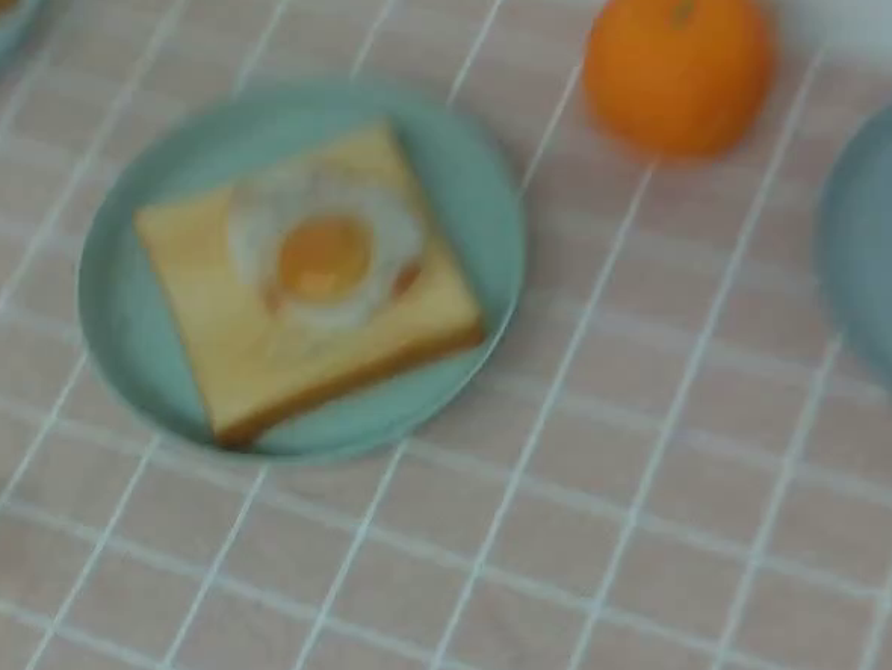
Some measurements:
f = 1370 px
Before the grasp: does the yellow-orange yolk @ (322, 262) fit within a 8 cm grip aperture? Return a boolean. true
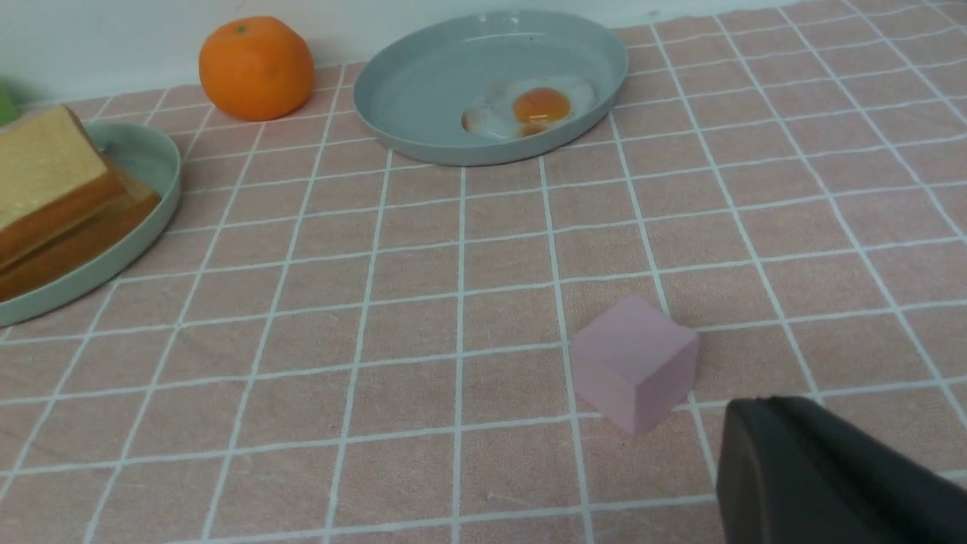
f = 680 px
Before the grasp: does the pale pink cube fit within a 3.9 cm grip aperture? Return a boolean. false
